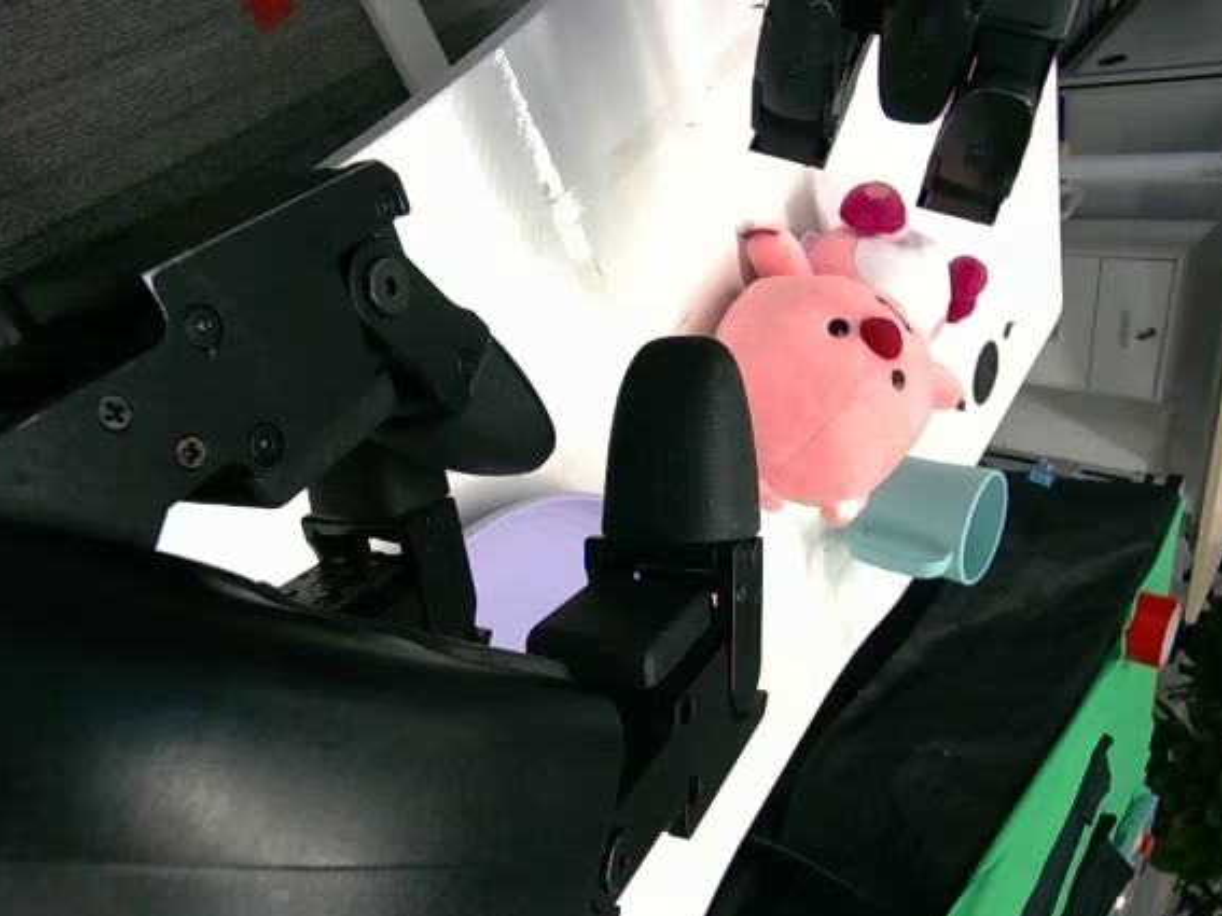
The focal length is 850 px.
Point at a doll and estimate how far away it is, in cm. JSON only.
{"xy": [828, 389], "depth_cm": 41.4}
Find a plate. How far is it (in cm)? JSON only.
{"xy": [529, 565], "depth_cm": 37.6}
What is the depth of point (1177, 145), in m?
2.095
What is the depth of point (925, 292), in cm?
45.8
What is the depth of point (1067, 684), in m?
1.022
